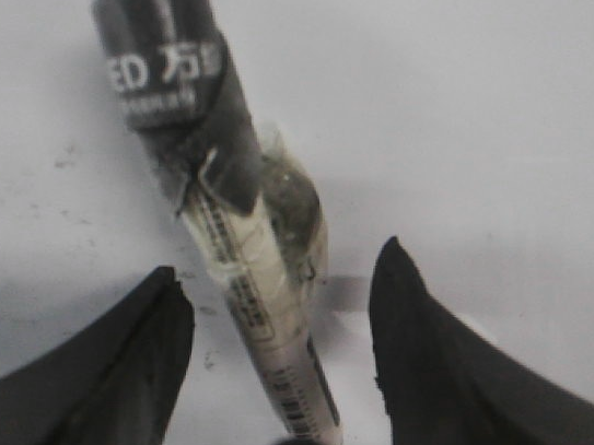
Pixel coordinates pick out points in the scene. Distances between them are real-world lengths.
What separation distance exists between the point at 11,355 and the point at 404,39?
0.423 ft

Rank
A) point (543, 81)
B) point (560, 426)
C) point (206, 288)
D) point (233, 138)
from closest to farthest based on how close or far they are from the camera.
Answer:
point (560, 426), point (233, 138), point (543, 81), point (206, 288)

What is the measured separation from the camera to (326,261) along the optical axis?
129 millimetres

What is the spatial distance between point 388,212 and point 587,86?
5.1 cm

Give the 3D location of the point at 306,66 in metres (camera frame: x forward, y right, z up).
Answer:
(0.112, 0.002, 0.033)

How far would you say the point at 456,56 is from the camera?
0.113m

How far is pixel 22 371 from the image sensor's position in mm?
80

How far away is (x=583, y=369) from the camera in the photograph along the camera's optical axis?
15.8 centimetres

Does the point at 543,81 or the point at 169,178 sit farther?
the point at 543,81

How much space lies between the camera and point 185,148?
0.089 m

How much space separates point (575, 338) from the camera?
0.498ft

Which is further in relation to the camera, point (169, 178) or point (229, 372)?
point (229, 372)

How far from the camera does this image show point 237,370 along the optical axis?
0.152 metres

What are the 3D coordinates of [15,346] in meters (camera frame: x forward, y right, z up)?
(0.145, -0.075, -0.033)

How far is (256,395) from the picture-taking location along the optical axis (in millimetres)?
157

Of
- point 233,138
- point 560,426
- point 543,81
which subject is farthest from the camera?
point 543,81

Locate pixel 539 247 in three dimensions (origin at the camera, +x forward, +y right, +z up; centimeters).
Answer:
(13.7, 6.0, -0.6)

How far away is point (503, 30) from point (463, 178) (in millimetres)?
34

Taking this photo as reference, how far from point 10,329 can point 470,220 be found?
12.1 centimetres

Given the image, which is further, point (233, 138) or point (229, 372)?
point (229, 372)

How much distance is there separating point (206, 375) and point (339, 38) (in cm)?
9.7

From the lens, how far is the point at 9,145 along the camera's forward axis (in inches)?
4.66

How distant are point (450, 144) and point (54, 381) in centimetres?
9.1
